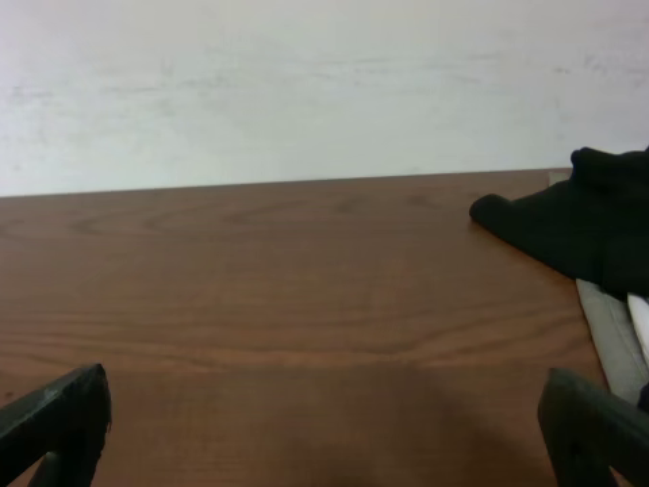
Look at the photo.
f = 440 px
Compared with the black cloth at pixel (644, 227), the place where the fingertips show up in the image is lower.
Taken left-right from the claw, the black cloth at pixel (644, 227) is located 285 mm to the right.
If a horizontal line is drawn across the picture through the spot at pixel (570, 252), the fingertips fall below it.
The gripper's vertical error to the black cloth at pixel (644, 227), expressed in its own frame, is 79 mm down.
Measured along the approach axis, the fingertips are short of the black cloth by 290 mm.
